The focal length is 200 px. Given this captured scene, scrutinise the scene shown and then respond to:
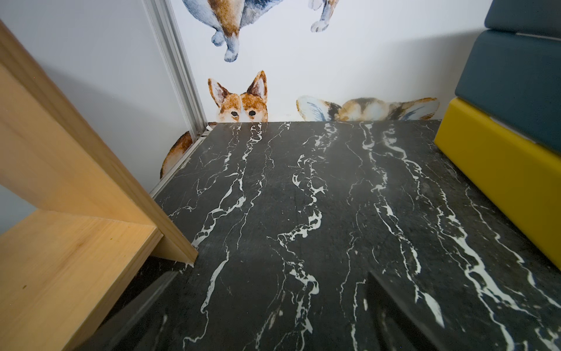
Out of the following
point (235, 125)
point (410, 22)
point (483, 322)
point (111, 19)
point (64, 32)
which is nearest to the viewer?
point (483, 322)

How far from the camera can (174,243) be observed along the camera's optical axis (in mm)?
179

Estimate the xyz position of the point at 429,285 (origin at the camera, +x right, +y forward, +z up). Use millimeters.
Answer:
(139, 175, -96)

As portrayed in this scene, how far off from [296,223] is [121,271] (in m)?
0.169

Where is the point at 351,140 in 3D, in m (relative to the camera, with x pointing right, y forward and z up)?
(0.144, 0.368, 0.055)

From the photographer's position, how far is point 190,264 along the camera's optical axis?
0.700ft

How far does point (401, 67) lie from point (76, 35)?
20.19 inches

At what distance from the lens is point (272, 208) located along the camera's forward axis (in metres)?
0.263

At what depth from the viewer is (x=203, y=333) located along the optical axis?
6.51 inches

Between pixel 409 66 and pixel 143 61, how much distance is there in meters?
0.488

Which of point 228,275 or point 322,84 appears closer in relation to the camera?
point 228,275

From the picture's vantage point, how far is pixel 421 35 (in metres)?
0.347

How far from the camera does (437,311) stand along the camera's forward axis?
160mm

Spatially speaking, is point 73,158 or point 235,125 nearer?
point 73,158

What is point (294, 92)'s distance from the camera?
1.452 ft

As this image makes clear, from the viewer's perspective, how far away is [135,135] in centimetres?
33.2

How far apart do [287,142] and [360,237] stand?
0.221 metres

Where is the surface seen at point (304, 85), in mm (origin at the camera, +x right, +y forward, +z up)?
(66, 430, 177)

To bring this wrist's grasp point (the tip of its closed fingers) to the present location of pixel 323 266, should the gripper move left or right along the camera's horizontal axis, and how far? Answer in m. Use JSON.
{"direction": "right", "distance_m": 0.050}

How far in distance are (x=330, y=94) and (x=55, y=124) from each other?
0.429 m

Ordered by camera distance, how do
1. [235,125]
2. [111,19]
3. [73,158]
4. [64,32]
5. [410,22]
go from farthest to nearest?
[235,125] > [410,22] > [111,19] > [64,32] > [73,158]

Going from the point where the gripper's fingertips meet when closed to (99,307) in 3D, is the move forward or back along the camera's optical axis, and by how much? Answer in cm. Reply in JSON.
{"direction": "forward", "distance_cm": 2.5}

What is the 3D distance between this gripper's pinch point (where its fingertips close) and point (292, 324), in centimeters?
9.9

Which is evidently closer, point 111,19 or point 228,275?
point 228,275

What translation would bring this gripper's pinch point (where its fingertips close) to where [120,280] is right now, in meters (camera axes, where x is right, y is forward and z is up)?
(-0.104, 0.037, -0.019)

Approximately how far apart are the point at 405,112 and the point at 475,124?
0.199 m

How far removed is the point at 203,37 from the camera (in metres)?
0.403
